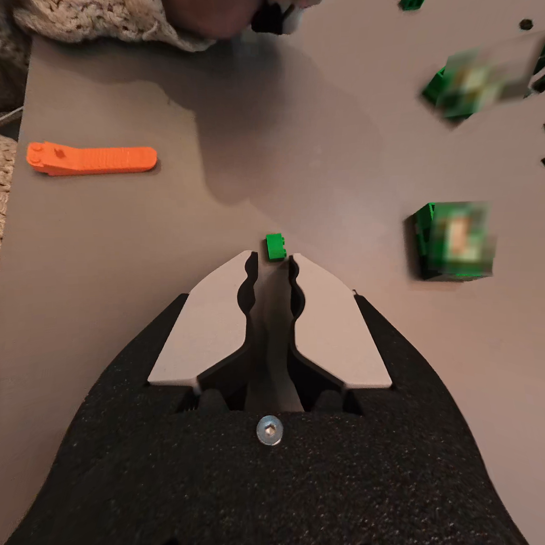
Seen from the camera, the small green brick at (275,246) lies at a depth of 5.6in.
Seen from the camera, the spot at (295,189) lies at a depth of 6.3in.
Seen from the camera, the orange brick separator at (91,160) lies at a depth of 5.7in.
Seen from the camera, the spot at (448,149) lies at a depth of 6.9in.
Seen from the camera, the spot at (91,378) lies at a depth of 5.0in.
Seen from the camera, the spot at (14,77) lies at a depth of 8.6in.
